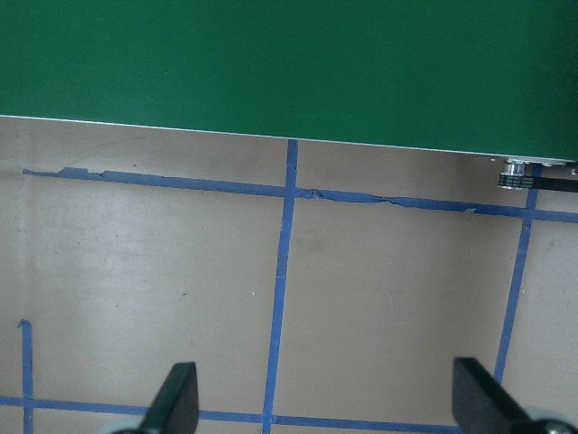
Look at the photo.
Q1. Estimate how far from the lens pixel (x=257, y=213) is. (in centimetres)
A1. 41 centimetres from the camera.

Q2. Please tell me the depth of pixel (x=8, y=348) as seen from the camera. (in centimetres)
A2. It's roughly 42 centimetres from the lens.

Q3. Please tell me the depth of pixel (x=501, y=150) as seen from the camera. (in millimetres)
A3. The depth is 332 millimetres.

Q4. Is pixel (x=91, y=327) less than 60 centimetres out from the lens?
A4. Yep.

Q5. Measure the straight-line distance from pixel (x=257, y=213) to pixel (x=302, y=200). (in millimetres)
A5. About 45 millimetres, straight-line.

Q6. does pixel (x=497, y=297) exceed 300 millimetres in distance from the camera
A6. Yep.

